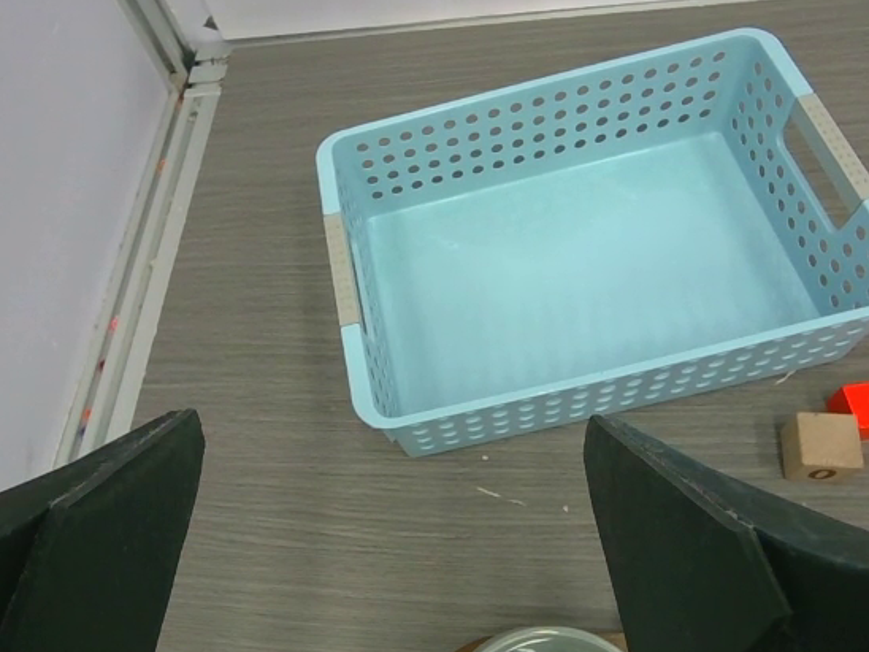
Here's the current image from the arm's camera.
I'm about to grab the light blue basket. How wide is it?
296 mm
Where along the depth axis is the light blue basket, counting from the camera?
461 mm
